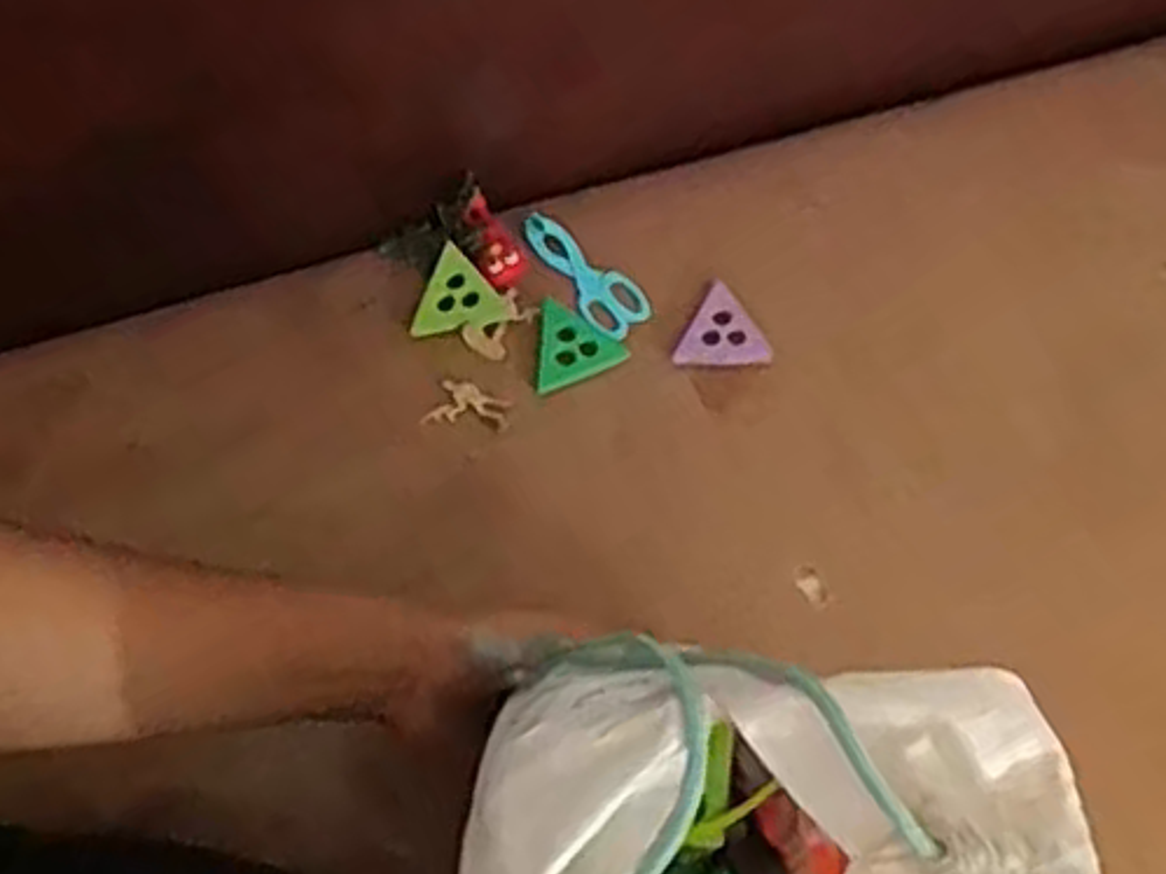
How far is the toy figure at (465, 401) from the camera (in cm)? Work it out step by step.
Edge pixels: (425, 413), (507, 420)
Physical size across the line of sight ≈ 4.4 cm
Size in the image = √((507 − 425)² + (420 − 413)²) = 82 px
Focal length ≈ 1300 px
Depth = focal length × physical size / size in the image = 1300 × 4.4 / 82 = 69.8 cm
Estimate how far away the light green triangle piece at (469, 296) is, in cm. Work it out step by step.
Edge pixels: (413, 312), (515, 312)
Physical size across the line of sight ≈ 5.7 cm
Size in the image = 515 − 413 = 102 px
Depth = focal length × physical size / size in the image = 1300 × 5.7 / 102 = 72.6 cm
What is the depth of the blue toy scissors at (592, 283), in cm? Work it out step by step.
Edge pixels: (520, 226), (646, 323)
Physical size across the line of sight ≈ 9.0 cm
Size in the image = √((646 − 520)² + (323 − 226)²) = 159 px
Depth = focal length × physical size / size in the image = 1300 × 9.0 / 159 = 73.6 cm
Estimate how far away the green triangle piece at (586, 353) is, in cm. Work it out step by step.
Edge pixels: (548, 298), (548, 396)
Physical size across the line of sight ≈ 5.4 cm
Size in the image = 396 − 298 = 98 px
Depth = focal length × physical size / size in the image = 1300 × 5.4 / 98 = 71.6 cm
